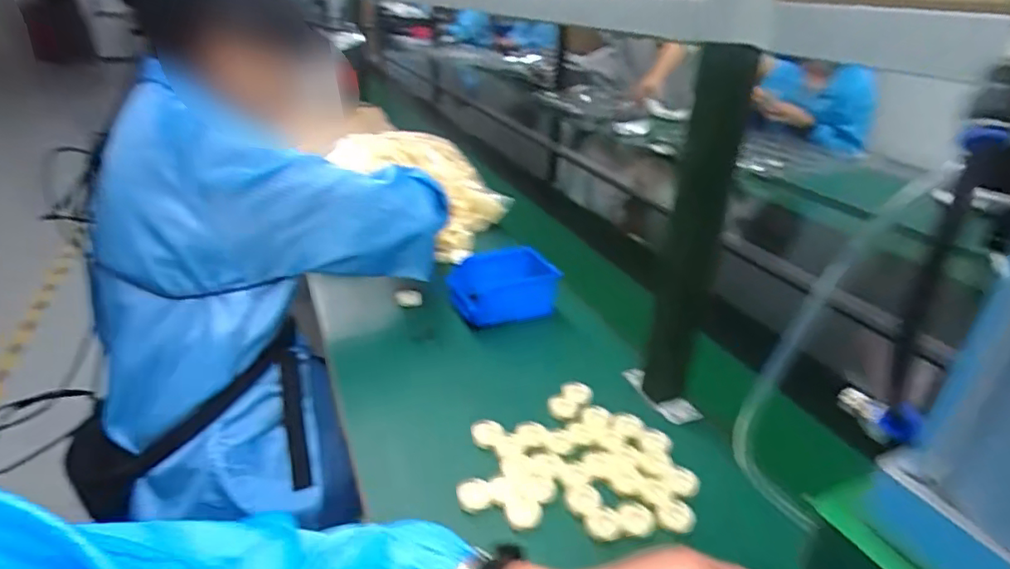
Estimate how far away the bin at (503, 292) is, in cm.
85.8
